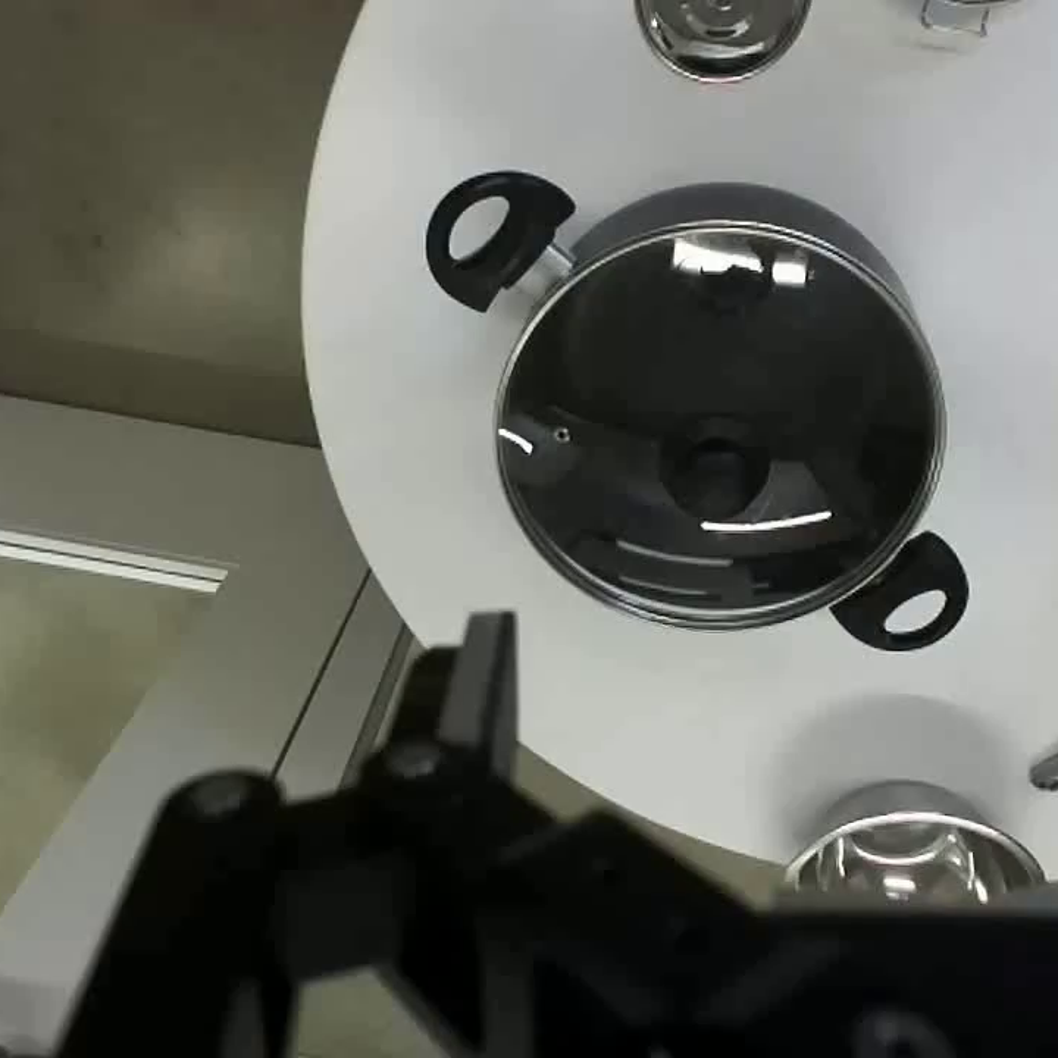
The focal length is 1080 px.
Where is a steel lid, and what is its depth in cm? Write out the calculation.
Pixel: (717, 391)
Edge pixels: (498, 424), (942, 424)
Size in pixels = 942 - 498 = 444 px
Real size ~ 24.9 cm
Depth = focal length * real size / size in pixels = 1080 * 24.9 / 444 = 60.6 cm
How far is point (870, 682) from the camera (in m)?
0.834
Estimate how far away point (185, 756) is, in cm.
111.7
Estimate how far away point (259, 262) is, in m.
1.530
